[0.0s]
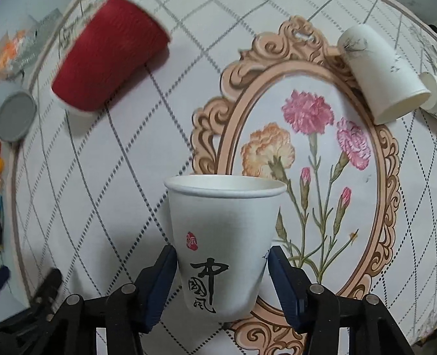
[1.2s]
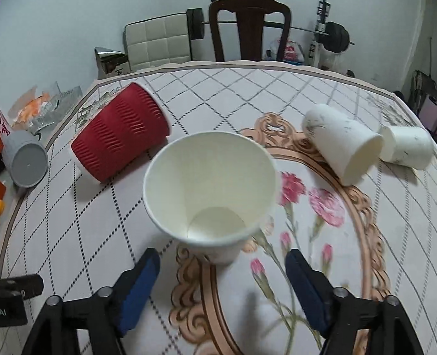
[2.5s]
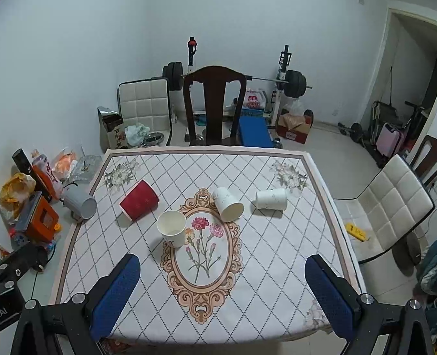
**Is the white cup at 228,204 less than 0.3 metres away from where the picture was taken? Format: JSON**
{"answer": false}

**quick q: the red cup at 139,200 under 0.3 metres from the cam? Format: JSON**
{"answer": false}

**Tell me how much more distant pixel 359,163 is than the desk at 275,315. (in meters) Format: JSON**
{"answer_m": 1.769}

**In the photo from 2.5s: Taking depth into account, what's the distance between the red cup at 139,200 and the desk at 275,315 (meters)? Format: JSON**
{"answer_m": 0.485}

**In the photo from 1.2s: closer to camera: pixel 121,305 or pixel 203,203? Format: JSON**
{"answer": "pixel 121,305"}

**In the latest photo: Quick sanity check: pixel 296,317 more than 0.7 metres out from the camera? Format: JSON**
{"answer": false}

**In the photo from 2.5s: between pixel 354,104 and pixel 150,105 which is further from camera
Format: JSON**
{"answer": "pixel 354,104"}

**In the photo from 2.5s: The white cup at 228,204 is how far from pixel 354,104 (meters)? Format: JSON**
{"answer_m": 3.066}

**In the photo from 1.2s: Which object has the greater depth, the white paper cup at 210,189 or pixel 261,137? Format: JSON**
{"answer": "pixel 261,137"}

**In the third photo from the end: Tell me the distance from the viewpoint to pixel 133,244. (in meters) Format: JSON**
{"answer_m": 0.168}

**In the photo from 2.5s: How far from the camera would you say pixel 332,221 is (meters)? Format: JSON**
{"answer_m": 0.590}

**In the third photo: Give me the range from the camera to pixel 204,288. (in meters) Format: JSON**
{"answer_m": 0.434}

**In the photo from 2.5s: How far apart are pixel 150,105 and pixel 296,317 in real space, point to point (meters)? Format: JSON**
{"answer_m": 1.555}

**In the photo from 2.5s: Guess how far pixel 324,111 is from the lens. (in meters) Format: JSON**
{"answer_m": 2.562}

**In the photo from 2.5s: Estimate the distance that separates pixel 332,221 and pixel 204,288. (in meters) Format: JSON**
{"answer_m": 0.470}

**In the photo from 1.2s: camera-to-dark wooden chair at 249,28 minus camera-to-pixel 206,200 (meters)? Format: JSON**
{"answer_m": 0.637}

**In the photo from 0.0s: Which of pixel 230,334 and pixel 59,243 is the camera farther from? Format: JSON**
{"answer": "pixel 59,243"}

